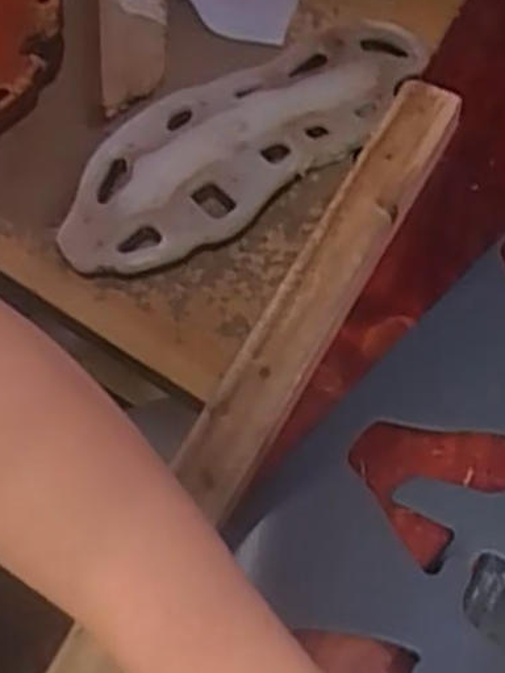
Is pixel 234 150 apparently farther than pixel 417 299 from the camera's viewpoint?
Yes

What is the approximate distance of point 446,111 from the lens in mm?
484

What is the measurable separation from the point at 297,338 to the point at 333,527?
9.4 centimetres

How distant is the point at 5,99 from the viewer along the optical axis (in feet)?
2.308

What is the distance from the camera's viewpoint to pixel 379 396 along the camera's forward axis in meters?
0.440

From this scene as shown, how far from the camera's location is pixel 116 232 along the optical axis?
2.143 ft

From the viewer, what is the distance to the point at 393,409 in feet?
1.430

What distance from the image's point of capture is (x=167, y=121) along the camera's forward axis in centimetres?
68.8

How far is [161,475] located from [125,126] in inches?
17.39

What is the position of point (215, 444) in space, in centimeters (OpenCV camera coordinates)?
(-1.7, 5.0, 41.6)

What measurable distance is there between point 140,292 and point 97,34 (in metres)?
0.218

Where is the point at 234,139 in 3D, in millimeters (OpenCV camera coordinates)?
(-12, -139, 669)

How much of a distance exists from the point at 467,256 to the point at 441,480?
4.87 inches

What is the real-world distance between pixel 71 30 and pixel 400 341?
426mm

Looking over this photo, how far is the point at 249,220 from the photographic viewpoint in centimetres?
65.9

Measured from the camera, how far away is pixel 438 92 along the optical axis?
48.3 cm

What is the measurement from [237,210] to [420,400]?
262mm

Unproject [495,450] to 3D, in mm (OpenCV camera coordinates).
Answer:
(116, 55, 425)

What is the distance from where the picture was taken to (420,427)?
0.431m
